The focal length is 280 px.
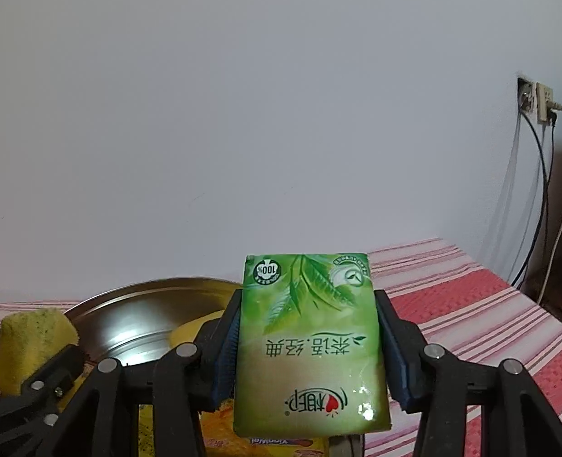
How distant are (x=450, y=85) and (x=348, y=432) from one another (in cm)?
44.2

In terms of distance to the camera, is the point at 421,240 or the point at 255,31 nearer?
the point at 255,31

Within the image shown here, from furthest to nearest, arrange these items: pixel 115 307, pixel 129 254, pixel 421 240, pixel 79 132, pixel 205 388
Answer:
pixel 421 240
pixel 129 254
pixel 79 132
pixel 115 307
pixel 205 388

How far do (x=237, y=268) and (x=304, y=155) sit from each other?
6.82 inches

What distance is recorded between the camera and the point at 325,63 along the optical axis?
29.1 cm

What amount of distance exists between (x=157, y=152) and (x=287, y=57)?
0.615 feet

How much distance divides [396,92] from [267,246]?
0.889 feet

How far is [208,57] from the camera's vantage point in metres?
0.266

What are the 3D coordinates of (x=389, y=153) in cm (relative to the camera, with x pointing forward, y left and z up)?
(35.2, -14.6, 10.3)

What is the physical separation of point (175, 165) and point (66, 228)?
0.194 meters

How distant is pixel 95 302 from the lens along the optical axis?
0.727 feet

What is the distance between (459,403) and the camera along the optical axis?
5.2 cm

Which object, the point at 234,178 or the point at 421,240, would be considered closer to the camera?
the point at 234,178

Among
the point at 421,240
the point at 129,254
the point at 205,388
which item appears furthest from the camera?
the point at 421,240

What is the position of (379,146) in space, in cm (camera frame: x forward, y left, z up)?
(34.6, -13.0, 10.9)

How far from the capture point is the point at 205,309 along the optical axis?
0.819ft

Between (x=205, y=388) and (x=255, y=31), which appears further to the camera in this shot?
(x=255, y=31)

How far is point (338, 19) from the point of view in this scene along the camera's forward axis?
268mm

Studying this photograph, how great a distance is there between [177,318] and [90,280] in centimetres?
20.8

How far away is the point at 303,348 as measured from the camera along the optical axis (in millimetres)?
94

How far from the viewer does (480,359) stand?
18.7 centimetres

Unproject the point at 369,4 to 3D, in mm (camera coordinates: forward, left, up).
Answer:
(262, -107, 289)

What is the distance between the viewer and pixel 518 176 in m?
0.418
